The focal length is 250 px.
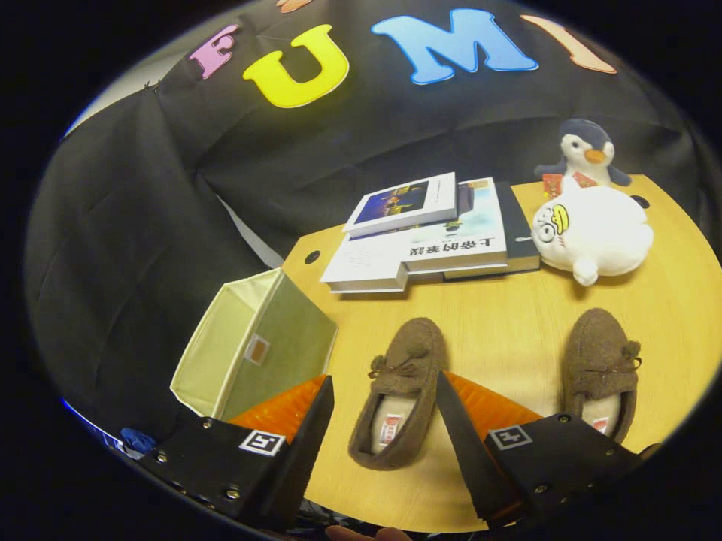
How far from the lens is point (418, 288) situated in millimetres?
427

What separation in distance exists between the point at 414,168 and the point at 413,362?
23.33 inches

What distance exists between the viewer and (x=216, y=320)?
425mm

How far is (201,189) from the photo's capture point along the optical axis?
2.897ft

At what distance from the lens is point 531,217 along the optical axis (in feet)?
1.33

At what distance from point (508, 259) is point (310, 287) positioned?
1.473 feet

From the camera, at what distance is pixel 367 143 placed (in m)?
0.61

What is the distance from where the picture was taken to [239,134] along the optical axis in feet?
2.21

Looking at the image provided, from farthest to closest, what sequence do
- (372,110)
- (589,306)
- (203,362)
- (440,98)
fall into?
(372,110)
(440,98)
(203,362)
(589,306)

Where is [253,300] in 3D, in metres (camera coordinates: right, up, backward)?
(-0.223, -0.068, -0.474)

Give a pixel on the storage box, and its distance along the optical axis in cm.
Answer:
(255, 346), 27.7 cm

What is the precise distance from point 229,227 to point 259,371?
3.124 ft

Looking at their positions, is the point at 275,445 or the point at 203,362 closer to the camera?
the point at 275,445

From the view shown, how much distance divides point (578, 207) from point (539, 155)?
36.2 cm

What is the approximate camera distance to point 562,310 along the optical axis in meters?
0.25

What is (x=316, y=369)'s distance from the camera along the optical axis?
0.37 m

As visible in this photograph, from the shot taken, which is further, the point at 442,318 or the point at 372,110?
the point at 372,110

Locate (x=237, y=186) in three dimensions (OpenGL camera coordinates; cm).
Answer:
(-51.1, 39.2, -86.7)
